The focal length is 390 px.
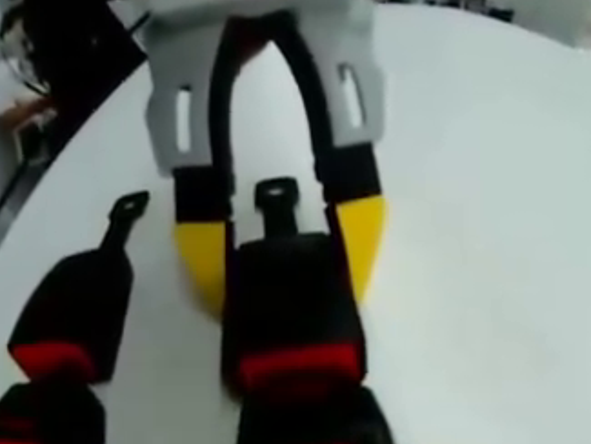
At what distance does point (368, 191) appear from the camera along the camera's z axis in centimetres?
15.6

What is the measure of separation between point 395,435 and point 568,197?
22.6 centimetres

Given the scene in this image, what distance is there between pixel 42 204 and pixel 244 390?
28.1 centimetres

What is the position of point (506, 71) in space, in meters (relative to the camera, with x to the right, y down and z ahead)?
(0.324, -0.254, 0.514)

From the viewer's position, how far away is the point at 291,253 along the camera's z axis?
16.2 centimetres

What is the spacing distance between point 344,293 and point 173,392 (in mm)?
82

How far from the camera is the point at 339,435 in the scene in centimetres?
10.1

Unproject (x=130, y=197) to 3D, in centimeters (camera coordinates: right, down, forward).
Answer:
(-12.0, -2.2, 26.4)

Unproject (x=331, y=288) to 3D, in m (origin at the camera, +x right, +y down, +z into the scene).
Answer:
(0.014, 0.025, 0.143)

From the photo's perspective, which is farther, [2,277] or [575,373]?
[2,277]

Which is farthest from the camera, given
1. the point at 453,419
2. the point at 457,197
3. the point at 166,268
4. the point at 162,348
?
the point at 457,197

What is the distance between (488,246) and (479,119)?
20.4 cm

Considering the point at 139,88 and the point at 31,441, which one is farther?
the point at 139,88

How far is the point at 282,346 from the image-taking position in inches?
4.73

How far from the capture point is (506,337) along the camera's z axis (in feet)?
0.488

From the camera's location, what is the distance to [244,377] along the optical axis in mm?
120

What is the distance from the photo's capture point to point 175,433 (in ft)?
0.419

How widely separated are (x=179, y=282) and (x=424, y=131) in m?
0.241

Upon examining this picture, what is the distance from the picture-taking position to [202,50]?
135 mm

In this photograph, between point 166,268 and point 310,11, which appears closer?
point 310,11

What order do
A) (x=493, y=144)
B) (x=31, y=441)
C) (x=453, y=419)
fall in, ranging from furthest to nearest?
(x=493, y=144)
(x=453, y=419)
(x=31, y=441)

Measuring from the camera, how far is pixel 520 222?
213mm

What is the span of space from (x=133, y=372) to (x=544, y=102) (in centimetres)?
51.9
